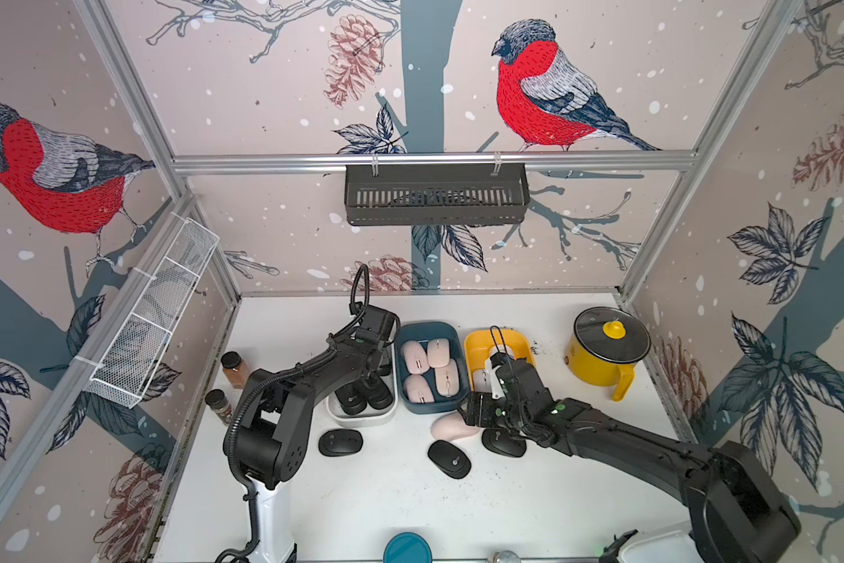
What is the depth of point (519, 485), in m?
0.869
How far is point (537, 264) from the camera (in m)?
1.216
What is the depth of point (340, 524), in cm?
82.4
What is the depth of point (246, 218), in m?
1.087
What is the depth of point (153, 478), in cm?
90.5
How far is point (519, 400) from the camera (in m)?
0.679
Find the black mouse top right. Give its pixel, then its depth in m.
(498, 438), 0.904 m
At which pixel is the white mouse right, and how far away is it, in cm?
(481, 377), 101.4 cm
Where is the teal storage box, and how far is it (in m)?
(431, 360), 1.042 m
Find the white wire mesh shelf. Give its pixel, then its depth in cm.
(124, 374), 73.3 cm
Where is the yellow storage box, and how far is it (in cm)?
(519, 344), 104.2 cm
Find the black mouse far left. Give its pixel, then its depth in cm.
(332, 442), 90.4 cm
